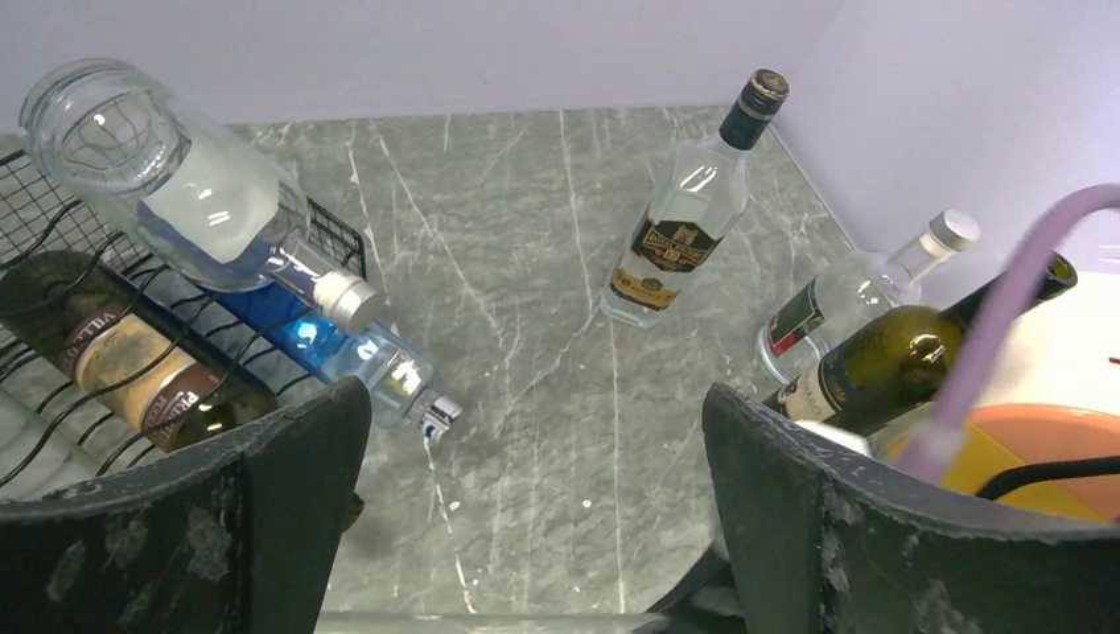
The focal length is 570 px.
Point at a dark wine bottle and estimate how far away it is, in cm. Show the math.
Location: (880, 375)
Opposite edges: (868, 323), (915, 405)
Size in pixels = sqrt((915 - 868)^2 + (405 - 323)^2) = 95 px
Real size: about 6.8 cm
Distance from the camera = focal length * real size / size in pixels = 570 * 6.8 / 95 = 40.8 cm
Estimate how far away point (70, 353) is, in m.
0.38
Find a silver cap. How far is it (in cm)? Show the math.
Location: (954, 227)
Opposite edges: (940, 214), (970, 244)
Size in pixels = sqrt((970 - 940)^2 + (244 - 214)^2) = 42 px
Real size: about 3.1 cm
Distance from the camera = focal length * real size / size in pixels = 570 * 3.1 / 42 = 42.1 cm
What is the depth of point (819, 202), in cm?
79.1
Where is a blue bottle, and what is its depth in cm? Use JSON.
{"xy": [371, 355], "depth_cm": 42.5}
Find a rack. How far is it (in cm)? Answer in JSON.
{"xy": [48, 221], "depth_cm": 49.3}
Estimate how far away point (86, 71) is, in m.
0.35
